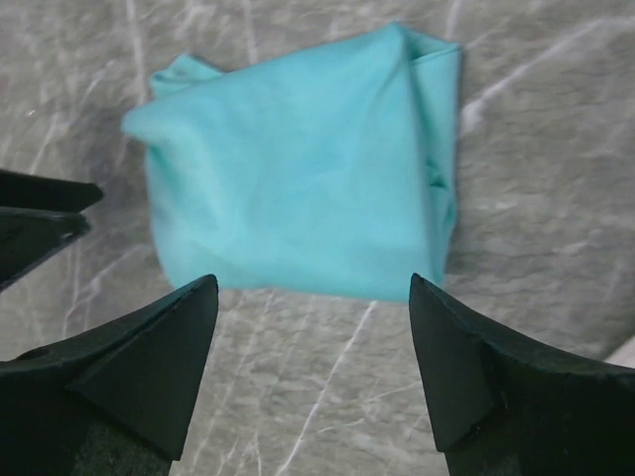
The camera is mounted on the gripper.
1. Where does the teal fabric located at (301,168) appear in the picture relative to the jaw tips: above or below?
above
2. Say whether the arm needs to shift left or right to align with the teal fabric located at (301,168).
left
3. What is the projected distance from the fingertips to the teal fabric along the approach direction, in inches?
4.2
